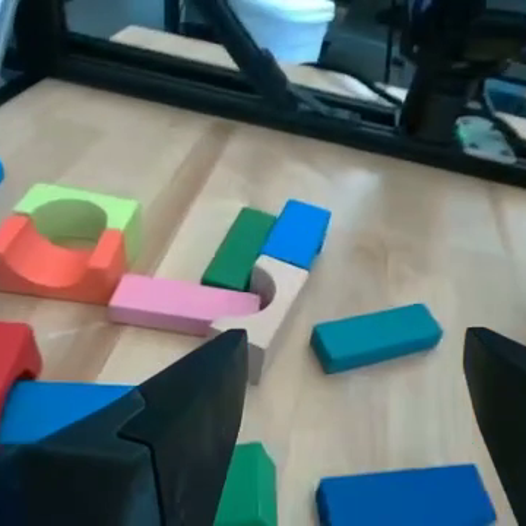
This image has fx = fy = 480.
> Estimate how far the pink bar seen at (184, 304) sits to the left or right of the gripper tips. Give it in metres.
0.077 left
> aligned with the blue bar seen at (374, 335) within 0.04 m?
No.
> Along the gripper's pointing direction, how far is the fingertip plane from the blue bar seen at (374, 335)? Give it in metres.
0.131
